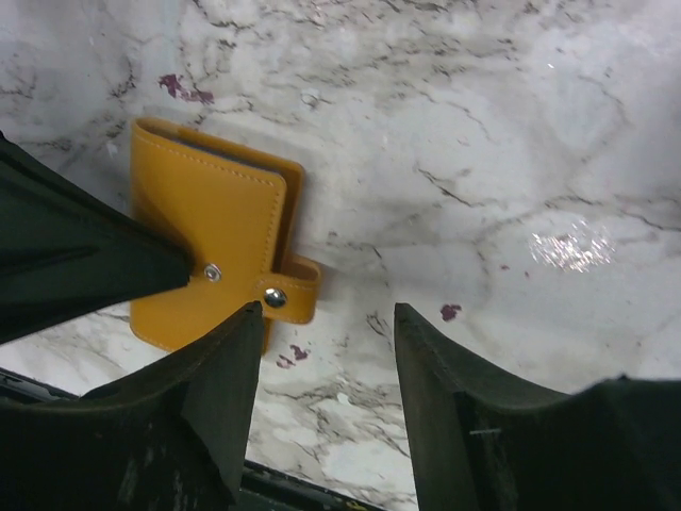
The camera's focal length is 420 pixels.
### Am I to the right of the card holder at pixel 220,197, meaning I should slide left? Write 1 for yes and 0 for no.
1

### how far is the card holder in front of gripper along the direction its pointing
approx. 4cm

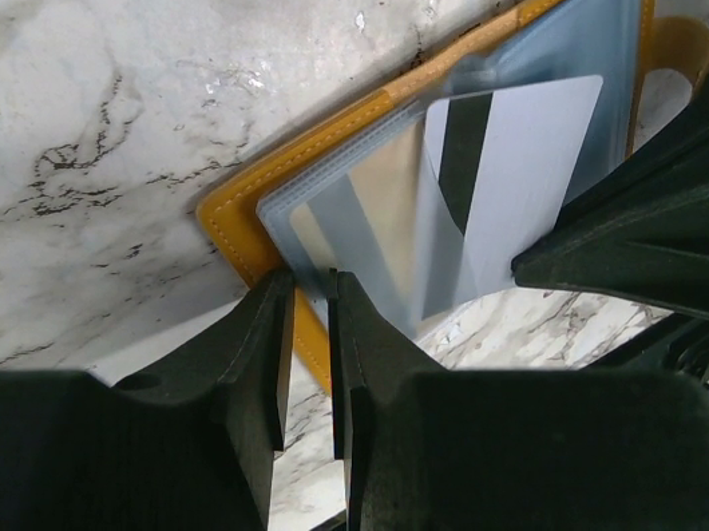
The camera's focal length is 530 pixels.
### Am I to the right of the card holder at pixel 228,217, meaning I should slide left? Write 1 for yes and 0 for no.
1

